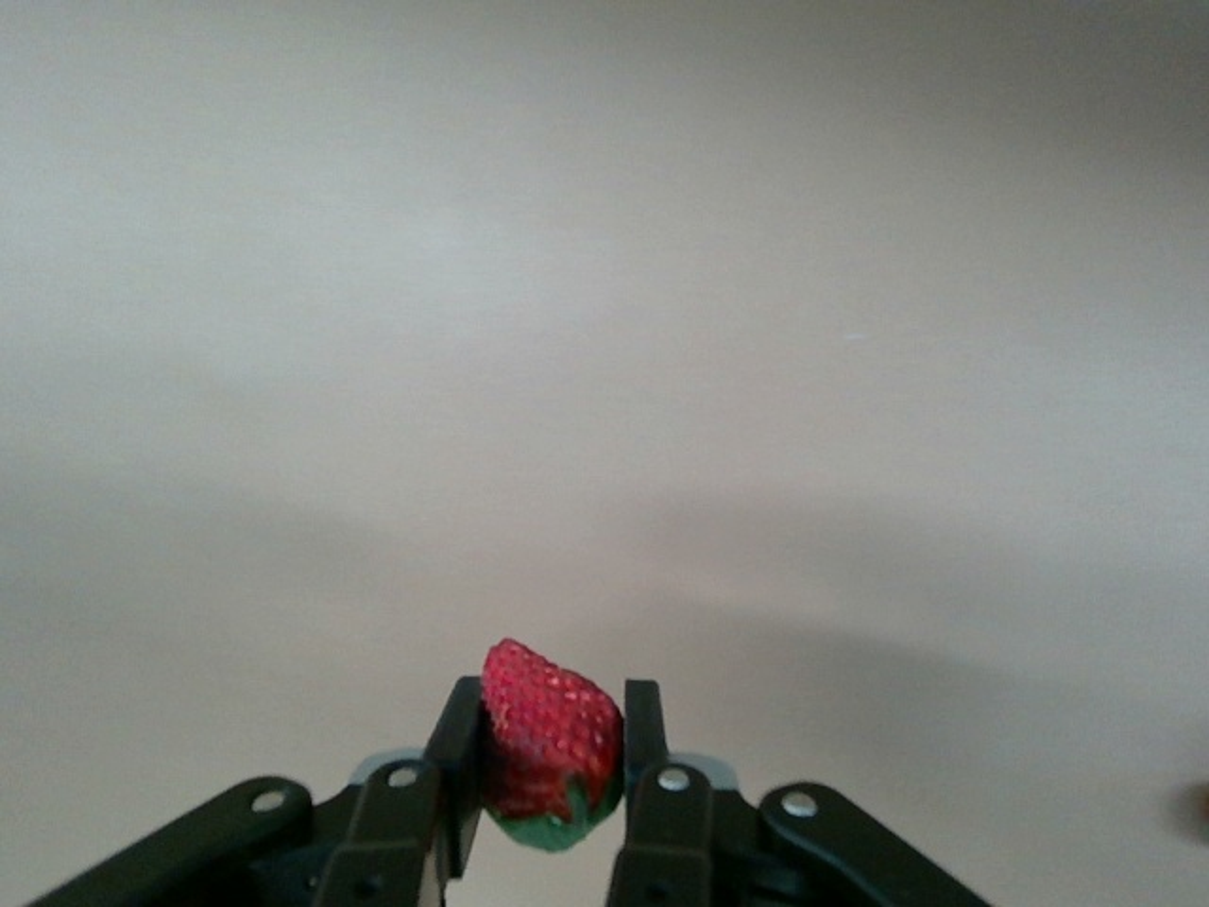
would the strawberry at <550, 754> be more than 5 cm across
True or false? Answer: False.
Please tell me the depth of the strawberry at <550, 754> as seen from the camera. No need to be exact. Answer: 5 in.
